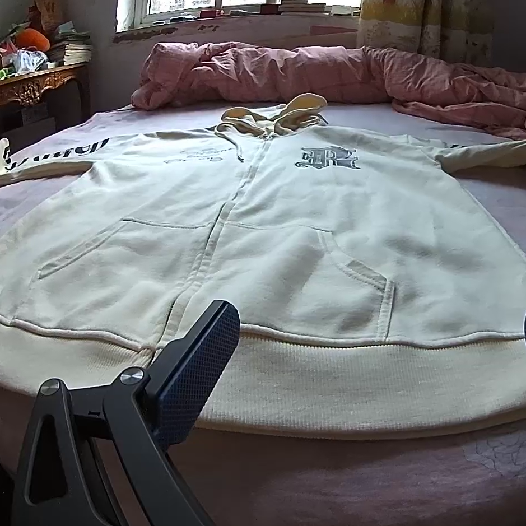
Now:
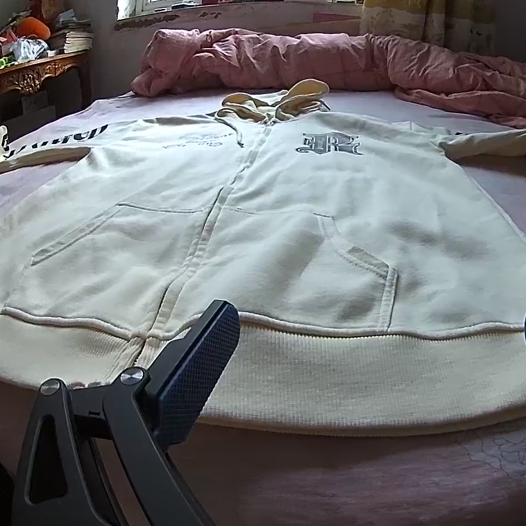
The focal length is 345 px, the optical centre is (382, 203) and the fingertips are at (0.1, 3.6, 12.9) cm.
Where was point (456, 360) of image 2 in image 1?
[455, 367]
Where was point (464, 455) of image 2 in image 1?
[461, 456]
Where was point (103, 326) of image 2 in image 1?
[113, 338]
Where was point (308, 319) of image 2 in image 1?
[310, 330]
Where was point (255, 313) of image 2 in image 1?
[260, 326]
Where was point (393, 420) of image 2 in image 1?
[394, 424]
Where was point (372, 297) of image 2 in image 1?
[371, 308]
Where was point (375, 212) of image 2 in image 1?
[373, 226]
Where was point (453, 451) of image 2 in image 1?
[452, 452]
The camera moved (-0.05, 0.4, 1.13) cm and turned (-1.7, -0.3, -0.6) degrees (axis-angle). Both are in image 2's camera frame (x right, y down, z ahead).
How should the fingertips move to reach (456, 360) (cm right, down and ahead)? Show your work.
Same point in image 1: (455, 367)
Lens distortion: too large to triangulate
Depth by eye ≈ 18.3 cm
Right of the camera ≈ 4.3 cm
Down from the camera ≈ 9.2 cm
From the fingertips = (right, down, depth) - fingertips = (4.3, 9.2, 18.3) - (0.1, 3.6, 12.9) = (4.2, 5.6, 5.4) cm
Between the fingers? no
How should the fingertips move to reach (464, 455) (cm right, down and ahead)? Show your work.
Same point in image 1: (461, 456)
Lens distortion: too large to triangulate
Depth by eye ≈ 13.6 cm
Right of the camera ≈ 4.1 cm
Down from the camera ≈ 12.7 cm
From the fingertips = (right, down, depth) - fingertips = (4.1, 12.7, 13.6) - (0.1, 3.6, 12.9) = (4.0, 9.1, 0.7) cm
Between the fingers? no
